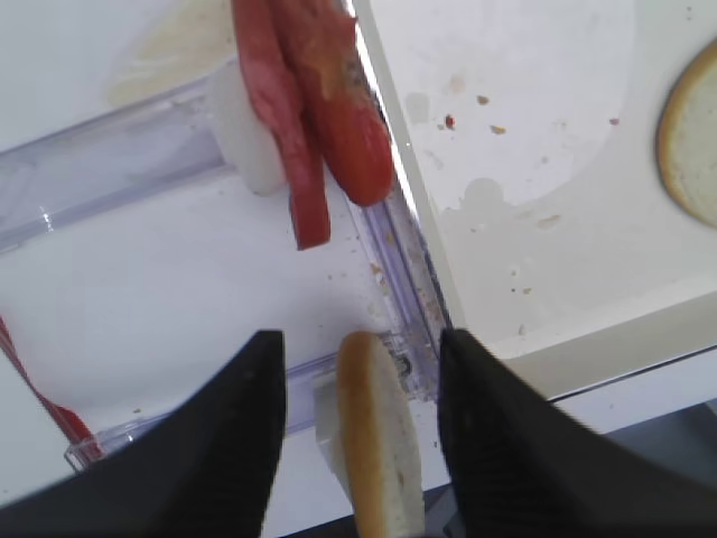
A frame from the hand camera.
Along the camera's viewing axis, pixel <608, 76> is 21.9 centimetres out.
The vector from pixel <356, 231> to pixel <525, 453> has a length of 17.1 centimetres.
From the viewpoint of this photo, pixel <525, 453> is 7.0 centimetres away.
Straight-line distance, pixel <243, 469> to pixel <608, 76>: 20.4 centimetres.
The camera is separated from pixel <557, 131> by 22.6 centimetres.
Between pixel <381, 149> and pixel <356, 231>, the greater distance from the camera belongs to pixel <356, 231>.
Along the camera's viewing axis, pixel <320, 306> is 25.0 centimetres out.
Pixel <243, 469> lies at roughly 8.4 centimetres from the camera.
